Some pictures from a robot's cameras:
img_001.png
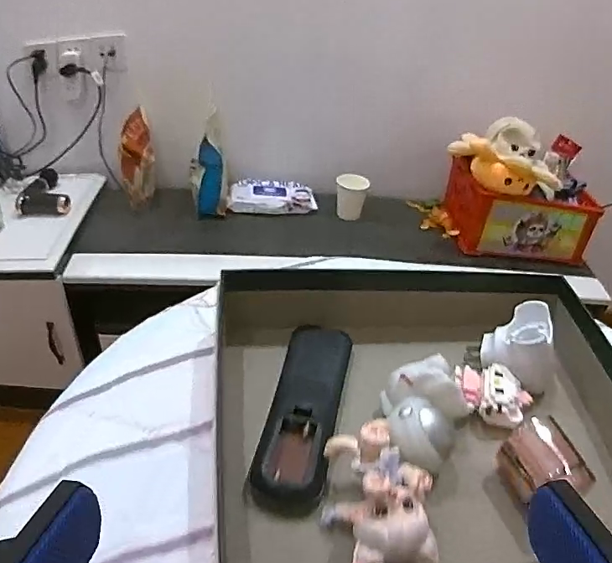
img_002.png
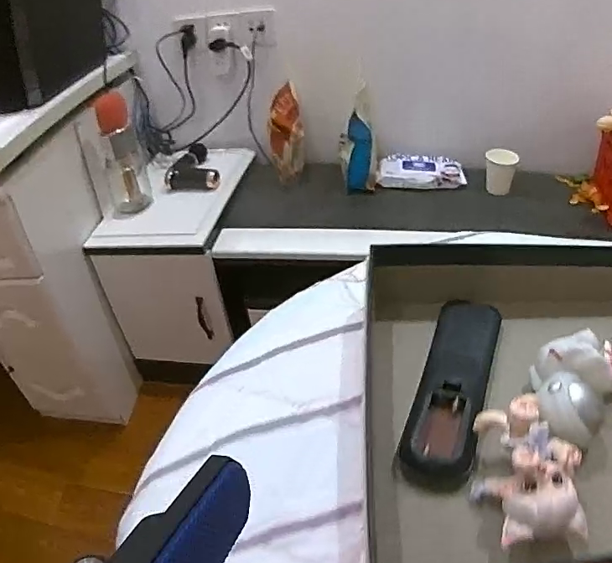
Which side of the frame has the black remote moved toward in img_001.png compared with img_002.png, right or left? Left
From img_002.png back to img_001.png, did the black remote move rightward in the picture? No
